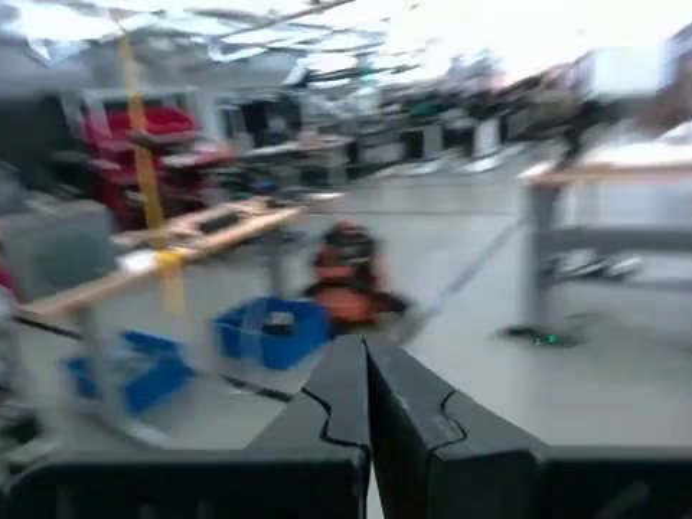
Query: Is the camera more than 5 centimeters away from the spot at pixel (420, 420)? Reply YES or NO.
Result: YES
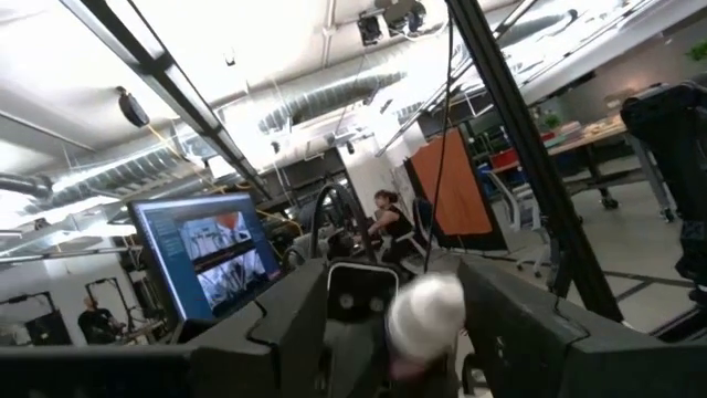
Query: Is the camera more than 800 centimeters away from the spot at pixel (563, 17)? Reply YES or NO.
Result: NO
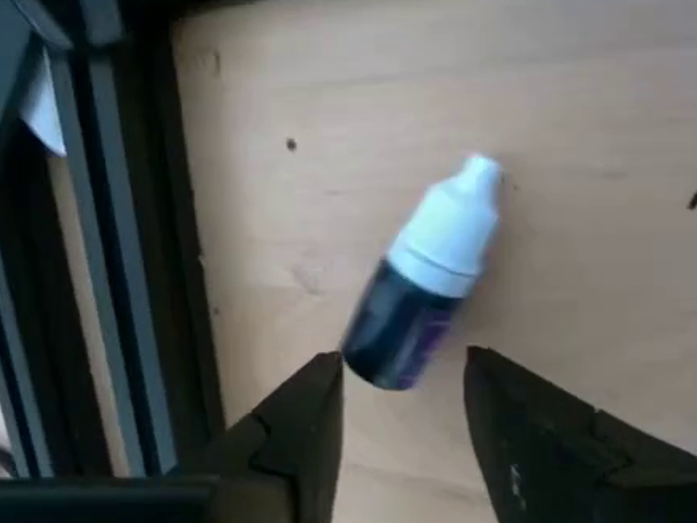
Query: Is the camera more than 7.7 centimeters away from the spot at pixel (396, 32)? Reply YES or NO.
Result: YES
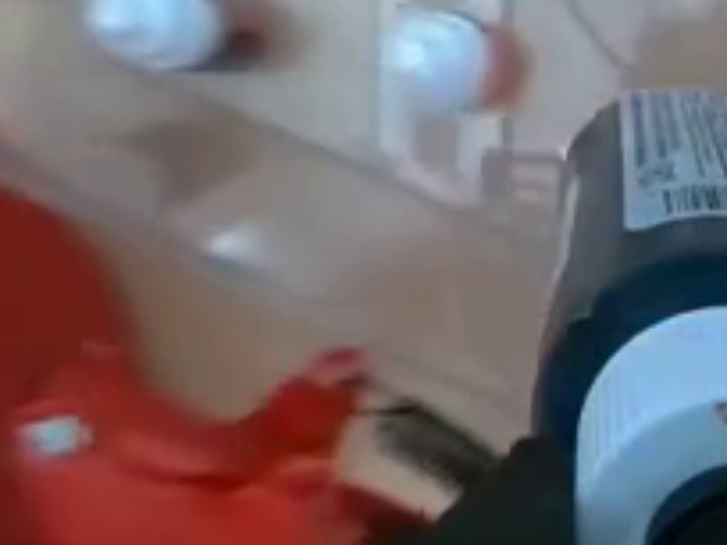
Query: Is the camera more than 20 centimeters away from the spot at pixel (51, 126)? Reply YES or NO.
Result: YES
